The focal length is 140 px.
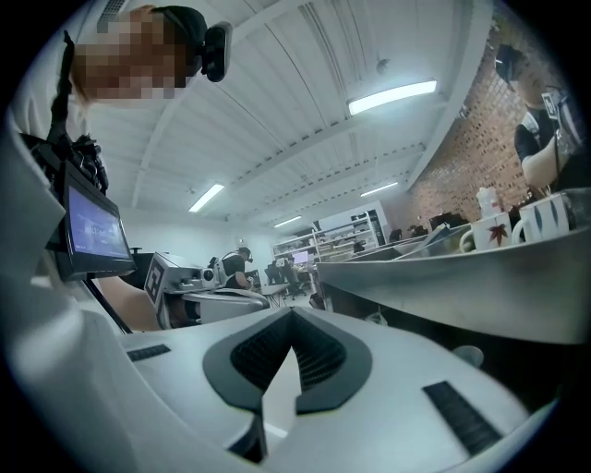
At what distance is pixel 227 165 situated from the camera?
2160mm

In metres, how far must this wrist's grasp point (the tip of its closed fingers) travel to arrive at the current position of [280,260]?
3.836

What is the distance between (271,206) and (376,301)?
4015mm

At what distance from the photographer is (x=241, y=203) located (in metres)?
3.592

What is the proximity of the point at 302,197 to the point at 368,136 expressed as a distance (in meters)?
2.234

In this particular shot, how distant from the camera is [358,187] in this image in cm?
378.5

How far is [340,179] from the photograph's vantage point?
3108mm

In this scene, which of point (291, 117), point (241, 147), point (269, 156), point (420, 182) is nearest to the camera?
point (291, 117)

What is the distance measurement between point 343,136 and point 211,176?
8.082 feet

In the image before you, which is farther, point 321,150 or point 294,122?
point 321,150

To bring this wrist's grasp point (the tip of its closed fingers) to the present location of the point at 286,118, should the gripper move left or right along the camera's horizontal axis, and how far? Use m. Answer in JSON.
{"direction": "left", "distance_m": 0.099}

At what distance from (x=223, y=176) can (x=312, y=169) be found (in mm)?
1820

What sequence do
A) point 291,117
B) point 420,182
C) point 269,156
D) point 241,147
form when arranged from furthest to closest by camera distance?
point 420,182
point 269,156
point 241,147
point 291,117

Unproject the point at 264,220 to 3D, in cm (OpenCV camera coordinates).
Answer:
(-98.7, -53.7, 449.4)

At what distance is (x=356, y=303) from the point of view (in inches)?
21.05

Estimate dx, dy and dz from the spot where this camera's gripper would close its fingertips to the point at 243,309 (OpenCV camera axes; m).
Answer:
(-0.043, 0.019, 0.017)

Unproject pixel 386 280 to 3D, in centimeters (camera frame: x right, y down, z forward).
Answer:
(14.3, 6.8, 19.1)

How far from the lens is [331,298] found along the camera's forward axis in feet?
1.744

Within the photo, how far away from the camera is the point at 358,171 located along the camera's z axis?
9.466 feet

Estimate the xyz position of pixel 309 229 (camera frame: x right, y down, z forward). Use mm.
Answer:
(452, -217, 4189)

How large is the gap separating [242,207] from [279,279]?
90.58 inches

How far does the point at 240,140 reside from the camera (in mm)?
1712

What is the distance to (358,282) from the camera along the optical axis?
27.3 centimetres

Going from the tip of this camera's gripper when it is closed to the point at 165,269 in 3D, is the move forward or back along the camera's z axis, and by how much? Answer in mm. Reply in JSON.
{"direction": "forward", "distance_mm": 25}

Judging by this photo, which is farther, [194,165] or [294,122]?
[194,165]

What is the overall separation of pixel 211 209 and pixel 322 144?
3061mm
